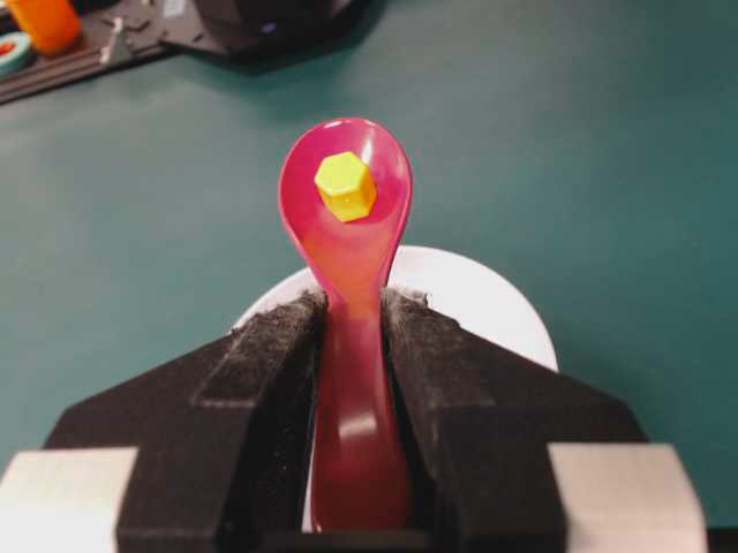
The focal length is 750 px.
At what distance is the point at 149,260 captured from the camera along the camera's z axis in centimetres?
49.4

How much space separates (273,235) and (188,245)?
5.9cm

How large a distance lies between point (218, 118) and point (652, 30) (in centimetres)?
33.3

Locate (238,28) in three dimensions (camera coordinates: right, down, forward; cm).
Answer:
(-10.6, -21.9, 63.1)

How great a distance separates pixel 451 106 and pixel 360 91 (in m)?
0.077

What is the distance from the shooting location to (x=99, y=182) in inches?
22.18

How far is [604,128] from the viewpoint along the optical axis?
490mm

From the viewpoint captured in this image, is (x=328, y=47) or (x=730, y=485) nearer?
(x=730, y=485)

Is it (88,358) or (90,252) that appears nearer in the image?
(88,358)

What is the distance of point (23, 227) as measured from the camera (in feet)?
1.789

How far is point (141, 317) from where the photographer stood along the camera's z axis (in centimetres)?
46.2

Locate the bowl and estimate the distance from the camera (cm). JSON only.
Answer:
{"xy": [484, 302], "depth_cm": 35.1}

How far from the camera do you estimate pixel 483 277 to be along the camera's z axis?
34.5cm

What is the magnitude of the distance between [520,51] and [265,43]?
20.5 centimetres

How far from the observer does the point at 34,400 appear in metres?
0.435

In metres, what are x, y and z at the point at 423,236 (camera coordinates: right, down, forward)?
(0.036, -0.031, 0.458)

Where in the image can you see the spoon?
(347,220)

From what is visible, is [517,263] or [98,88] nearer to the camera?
[517,263]

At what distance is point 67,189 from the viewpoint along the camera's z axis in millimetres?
566

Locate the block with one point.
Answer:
[344,186]
